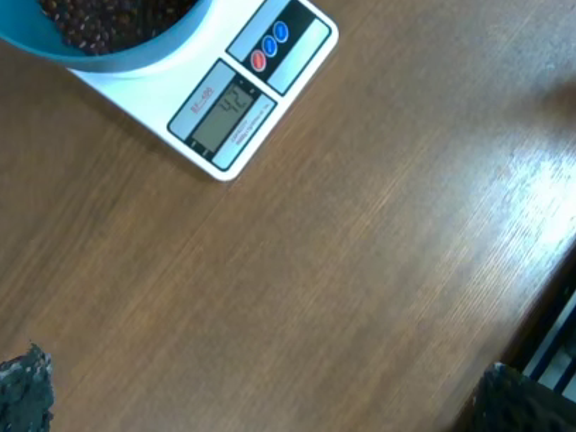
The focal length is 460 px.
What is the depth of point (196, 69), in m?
0.34
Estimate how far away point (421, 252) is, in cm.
36.2
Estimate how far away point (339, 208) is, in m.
0.36
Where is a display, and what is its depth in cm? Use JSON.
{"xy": [235, 102], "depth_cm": 34.6}
